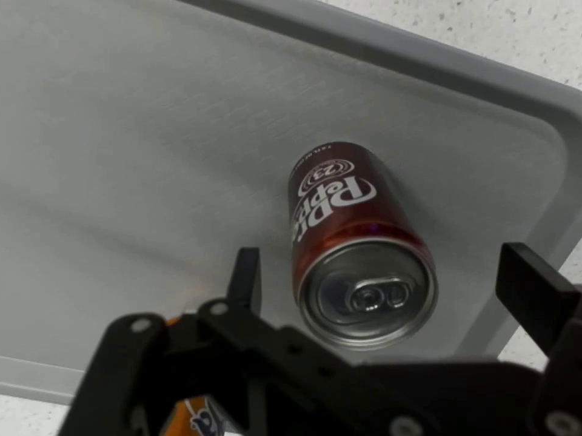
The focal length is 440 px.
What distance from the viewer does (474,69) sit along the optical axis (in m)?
0.216

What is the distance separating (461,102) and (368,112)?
0.050 meters

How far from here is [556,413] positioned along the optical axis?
7.1cm

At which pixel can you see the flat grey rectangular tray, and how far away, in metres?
(147, 152), 0.249 metres

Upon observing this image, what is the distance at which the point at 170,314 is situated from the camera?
305 millimetres

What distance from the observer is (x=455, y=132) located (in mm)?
247

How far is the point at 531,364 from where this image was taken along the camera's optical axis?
34.0 cm

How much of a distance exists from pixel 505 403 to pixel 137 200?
0.745 feet

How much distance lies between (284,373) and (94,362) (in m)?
0.041

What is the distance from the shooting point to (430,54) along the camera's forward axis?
0.699 ft

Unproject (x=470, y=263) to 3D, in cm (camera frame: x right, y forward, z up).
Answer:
(11.9, 29.1, -3.0)

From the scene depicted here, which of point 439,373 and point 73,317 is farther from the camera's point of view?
point 73,317

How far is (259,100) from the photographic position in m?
0.236

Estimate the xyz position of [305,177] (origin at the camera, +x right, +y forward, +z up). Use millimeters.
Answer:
(7, 221, 20)

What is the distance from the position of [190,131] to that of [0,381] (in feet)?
0.757

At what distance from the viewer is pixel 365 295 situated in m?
0.170

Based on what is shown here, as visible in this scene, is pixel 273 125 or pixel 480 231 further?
pixel 480 231

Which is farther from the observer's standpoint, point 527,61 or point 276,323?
point 276,323
